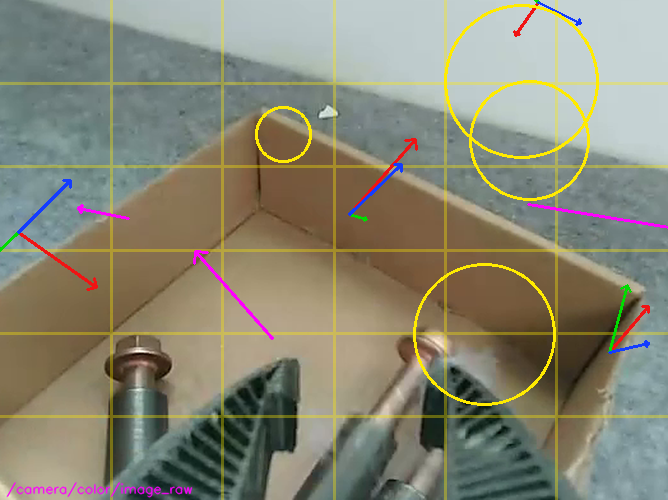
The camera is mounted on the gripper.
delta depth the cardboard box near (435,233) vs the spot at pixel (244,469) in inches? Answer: 4.6 in
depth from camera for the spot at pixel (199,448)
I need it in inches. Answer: 3.8 in
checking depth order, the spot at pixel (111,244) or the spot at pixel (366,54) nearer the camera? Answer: The spot at pixel (111,244)
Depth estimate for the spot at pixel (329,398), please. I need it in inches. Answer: 8.0 in
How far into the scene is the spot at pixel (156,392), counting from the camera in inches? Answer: 7.4 in
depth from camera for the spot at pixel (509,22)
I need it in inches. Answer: 11.1 in
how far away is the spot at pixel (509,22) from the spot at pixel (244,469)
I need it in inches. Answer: 10.2 in
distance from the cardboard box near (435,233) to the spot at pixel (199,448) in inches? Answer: 5.3 in
